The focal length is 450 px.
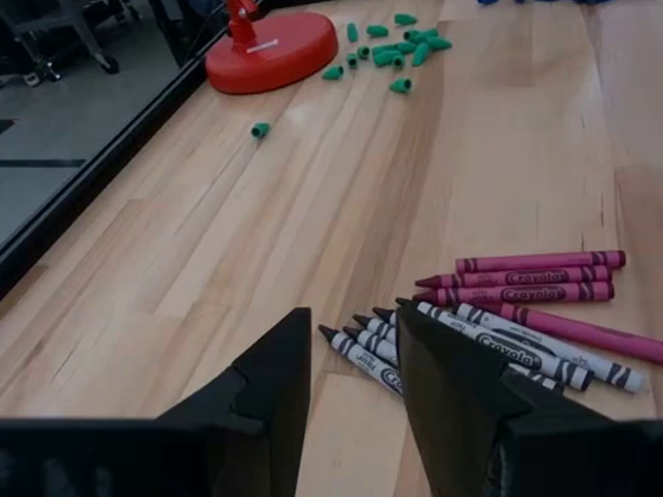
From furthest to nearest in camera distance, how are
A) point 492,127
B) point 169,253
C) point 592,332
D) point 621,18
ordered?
point 621,18, point 492,127, point 169,253, point 592,332

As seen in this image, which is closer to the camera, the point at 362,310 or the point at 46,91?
the point at 362,310

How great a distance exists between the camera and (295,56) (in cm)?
44.7

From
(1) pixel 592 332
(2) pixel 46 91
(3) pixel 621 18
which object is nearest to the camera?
(1) pixel 592 332

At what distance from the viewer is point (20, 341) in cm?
27.7

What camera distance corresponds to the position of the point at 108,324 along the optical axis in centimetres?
27.2

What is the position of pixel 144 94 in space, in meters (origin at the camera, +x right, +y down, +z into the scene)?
(-1.161, -0.957, 2.775)

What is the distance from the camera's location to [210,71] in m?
0.476

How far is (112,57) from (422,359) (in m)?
3.859

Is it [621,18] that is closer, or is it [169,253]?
[169,253]

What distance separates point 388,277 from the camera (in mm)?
251

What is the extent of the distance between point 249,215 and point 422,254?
127mm

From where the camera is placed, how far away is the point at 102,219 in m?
0.356

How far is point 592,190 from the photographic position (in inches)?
10.43

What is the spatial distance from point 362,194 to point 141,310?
0.160 m

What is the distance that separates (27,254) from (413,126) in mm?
308

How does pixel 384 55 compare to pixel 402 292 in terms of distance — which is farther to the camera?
pixel 384 55

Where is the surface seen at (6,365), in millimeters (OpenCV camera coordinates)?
(-196, 70, 265)

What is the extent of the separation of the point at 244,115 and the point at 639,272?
34.2 cm

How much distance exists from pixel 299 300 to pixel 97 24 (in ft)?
14.282

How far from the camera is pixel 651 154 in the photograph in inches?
10.86

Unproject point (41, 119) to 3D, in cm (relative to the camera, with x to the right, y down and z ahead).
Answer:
(-187.3, -83.3, 285.7)

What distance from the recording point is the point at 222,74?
463 millimetres
